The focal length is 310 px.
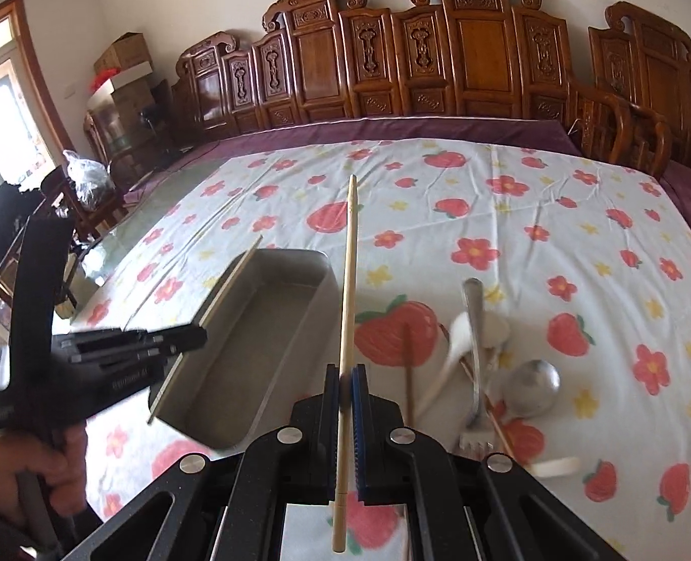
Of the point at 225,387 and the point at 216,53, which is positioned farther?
the point at 216,53

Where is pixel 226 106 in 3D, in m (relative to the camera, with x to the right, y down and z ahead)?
(-0.653, -0.970, 1.437)

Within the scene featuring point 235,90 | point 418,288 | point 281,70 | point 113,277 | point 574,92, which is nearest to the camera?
point 418,288

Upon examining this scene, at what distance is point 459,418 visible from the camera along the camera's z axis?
8.48 inches

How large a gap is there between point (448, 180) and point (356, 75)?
38.18 inches

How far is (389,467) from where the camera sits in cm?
7.0

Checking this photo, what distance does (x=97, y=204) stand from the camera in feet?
4.430

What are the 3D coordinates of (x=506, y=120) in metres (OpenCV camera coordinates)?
(0.592, -0.602, 0.929)

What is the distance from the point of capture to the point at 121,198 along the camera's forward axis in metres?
1.413

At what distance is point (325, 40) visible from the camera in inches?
41.91

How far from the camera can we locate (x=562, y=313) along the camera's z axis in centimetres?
25.6

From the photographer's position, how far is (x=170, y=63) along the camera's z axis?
138.4cm

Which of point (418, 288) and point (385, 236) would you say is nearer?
point (418, 288)

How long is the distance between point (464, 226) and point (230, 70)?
1.599 m

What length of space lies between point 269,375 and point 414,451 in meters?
0.232

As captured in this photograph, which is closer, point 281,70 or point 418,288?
point 418,288

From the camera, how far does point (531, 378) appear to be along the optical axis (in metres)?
0.210

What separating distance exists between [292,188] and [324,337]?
0.356 m

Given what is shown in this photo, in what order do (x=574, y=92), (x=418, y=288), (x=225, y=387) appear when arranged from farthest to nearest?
(x=574, y=92) → (x=418, y=288) → (x=225, y=387)

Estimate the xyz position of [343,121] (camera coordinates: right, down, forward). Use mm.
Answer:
(-7, -667, 1186)

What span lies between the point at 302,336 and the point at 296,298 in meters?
0.102

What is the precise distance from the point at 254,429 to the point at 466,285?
0.208 m

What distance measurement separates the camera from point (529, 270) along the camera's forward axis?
0.304 m
